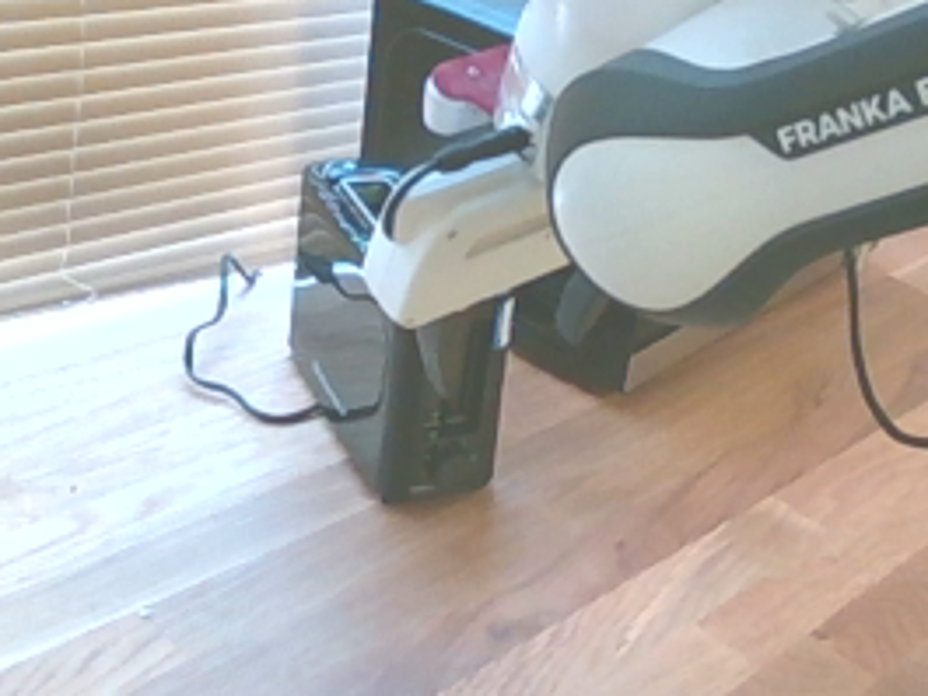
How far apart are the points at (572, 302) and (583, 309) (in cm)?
0.9
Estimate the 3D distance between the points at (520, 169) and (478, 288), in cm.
6.6
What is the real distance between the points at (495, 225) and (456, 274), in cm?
2.9
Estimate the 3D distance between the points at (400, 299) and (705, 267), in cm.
20.4
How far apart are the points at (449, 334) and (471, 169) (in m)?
0.113
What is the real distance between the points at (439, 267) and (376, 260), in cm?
3.1
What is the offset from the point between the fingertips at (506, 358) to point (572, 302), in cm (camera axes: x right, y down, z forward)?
3.6, -3.0, 0.5
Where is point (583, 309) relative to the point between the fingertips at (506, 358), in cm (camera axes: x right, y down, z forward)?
4.2, -2.7, -0.1
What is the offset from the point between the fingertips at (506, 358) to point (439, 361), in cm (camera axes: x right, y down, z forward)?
-3.1, -0.2, -5.3
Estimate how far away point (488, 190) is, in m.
0.604
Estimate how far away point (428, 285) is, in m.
0.622
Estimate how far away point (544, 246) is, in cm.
65.9
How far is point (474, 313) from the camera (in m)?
0.682
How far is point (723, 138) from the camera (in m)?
0.434
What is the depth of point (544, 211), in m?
0.640
